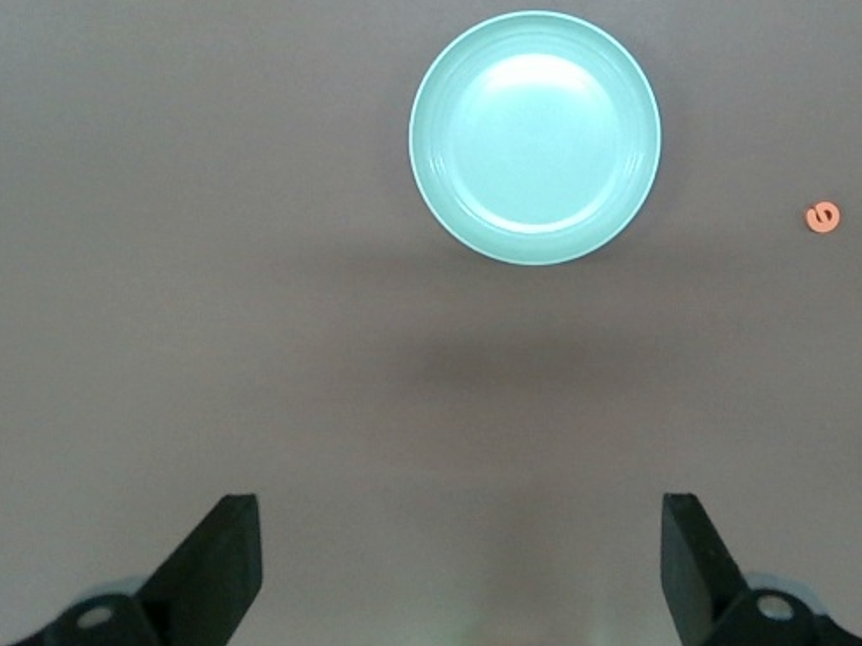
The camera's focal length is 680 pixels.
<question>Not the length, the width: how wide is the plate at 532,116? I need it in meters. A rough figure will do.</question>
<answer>0.20 meters</answer>
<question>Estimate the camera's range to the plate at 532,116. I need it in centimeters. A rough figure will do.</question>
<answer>55 centimeters</answer>
